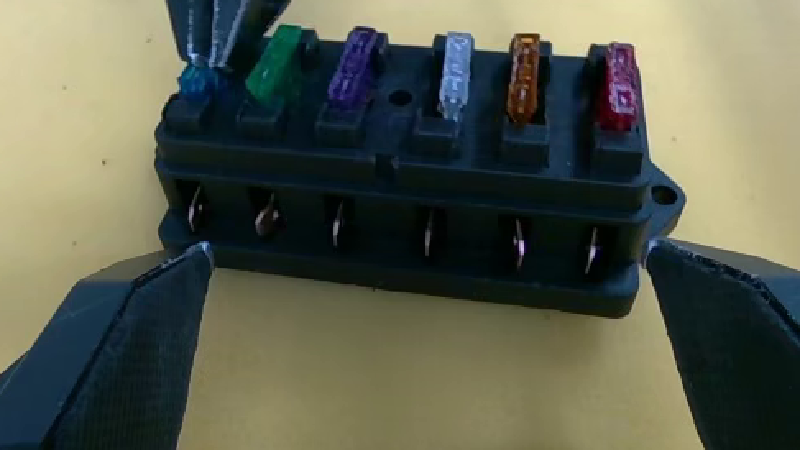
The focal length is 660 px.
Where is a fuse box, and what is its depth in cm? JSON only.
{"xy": [426, 183], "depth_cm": 11.6}
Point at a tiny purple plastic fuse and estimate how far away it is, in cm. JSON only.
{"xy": [350, 89], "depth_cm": 11.6}
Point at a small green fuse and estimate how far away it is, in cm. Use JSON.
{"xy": [273, 81], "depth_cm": 11.8}
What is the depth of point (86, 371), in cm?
6.5
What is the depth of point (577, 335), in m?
0.123
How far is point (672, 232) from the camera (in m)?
0.137
